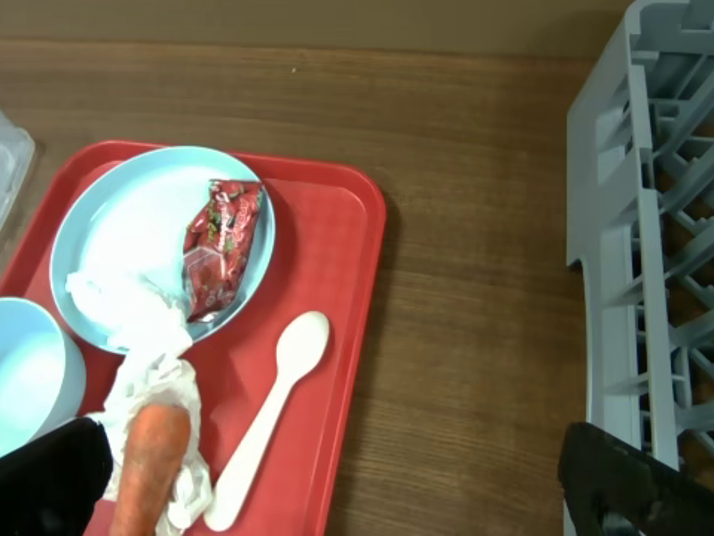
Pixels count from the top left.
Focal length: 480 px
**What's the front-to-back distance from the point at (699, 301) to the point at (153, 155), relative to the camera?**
Around 6.8 cm deeper.

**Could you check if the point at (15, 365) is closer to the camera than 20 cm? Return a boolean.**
False

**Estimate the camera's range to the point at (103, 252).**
It's about 39.2 cm away.

